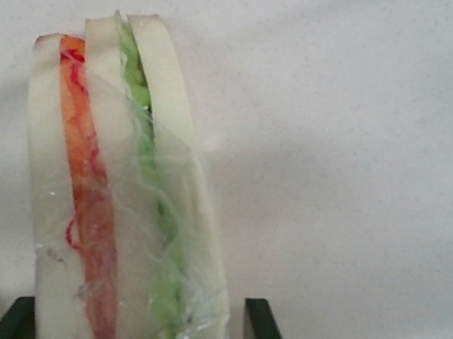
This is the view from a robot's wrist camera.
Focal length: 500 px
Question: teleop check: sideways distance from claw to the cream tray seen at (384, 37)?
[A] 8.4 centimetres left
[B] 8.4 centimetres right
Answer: B

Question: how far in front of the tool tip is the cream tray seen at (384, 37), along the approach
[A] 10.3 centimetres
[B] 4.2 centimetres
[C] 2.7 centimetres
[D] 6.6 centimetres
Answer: C

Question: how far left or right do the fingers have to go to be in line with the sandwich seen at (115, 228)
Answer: 0.6 centimetres left.

